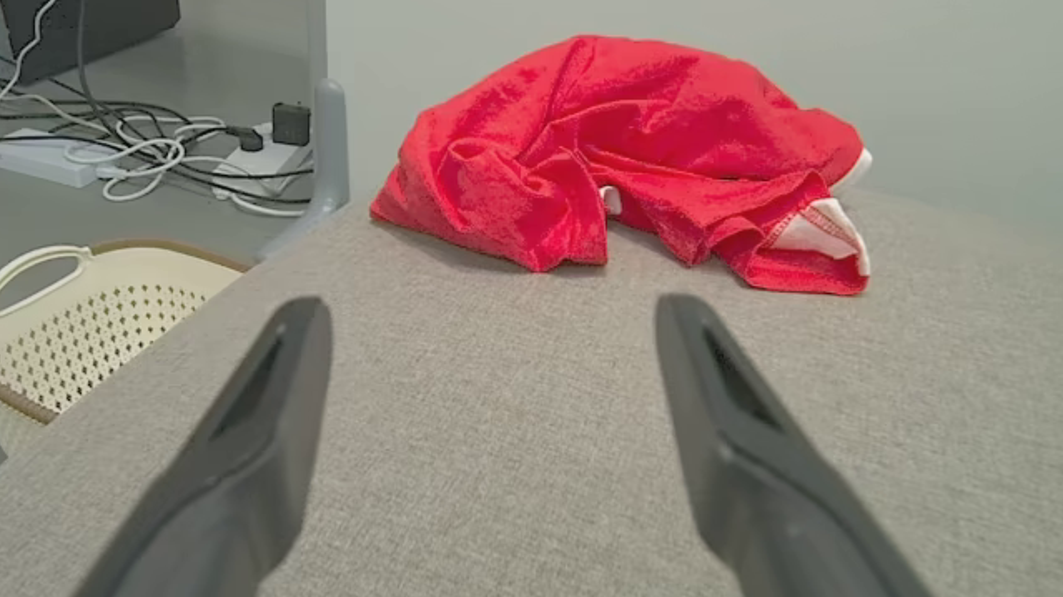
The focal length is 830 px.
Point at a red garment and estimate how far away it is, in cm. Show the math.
Pixel: (651, 118)
Endpoints: (405, 140), (846, 176)
Size in pixels = √((846 - 405)² + (176 - 140)²) = 442 px
Physical size ≈ 24.4 cm
Depth = focal length × physical size / size in pixels = 830 × 24.4 / 442 = 45.8 cm
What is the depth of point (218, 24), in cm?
207.6
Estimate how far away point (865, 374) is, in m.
0.325
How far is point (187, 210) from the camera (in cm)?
129.2
